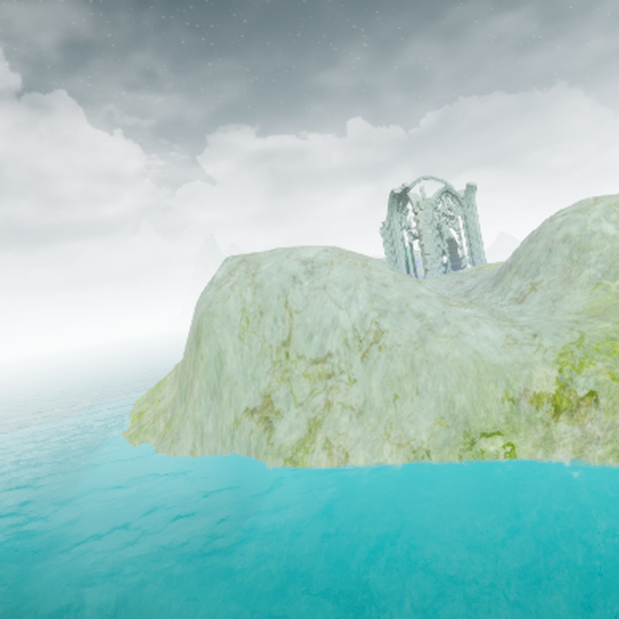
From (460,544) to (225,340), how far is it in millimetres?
12859

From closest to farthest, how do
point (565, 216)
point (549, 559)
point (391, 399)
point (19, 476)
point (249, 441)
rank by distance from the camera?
point (549, 559) < point (391, 399) < point (249, 441) < point (565, 216) < point (19, 476)

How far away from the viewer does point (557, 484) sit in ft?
47.3

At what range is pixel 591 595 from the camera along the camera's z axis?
1209 cm

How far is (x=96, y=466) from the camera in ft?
87.1

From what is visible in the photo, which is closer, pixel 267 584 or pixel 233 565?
pixel 267 584

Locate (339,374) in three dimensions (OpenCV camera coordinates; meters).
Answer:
(1.12, 2.59, 20.17)

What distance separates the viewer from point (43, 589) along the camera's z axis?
61.6 feet

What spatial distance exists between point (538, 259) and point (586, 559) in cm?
1383

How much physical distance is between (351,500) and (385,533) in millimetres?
1783

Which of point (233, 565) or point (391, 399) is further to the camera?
point (391, 399)

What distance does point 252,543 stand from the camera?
16543 millimetres

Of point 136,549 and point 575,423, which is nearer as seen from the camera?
point 575,423

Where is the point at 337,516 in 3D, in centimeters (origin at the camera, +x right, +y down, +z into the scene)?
(84, 649, 1604)

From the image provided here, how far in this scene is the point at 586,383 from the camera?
15891mm

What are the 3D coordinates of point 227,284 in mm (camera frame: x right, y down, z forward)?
(-4097, -1165, 25047)

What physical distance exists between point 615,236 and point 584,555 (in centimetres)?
1346

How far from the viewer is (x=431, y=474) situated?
16.1 metres

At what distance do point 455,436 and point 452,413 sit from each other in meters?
0.81

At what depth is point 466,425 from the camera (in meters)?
16.9

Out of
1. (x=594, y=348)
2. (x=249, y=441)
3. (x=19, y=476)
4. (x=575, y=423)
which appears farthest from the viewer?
(x=19, y=476)

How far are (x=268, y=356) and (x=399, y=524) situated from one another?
9359 millimetres

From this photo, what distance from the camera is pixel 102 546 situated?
65.4 ft
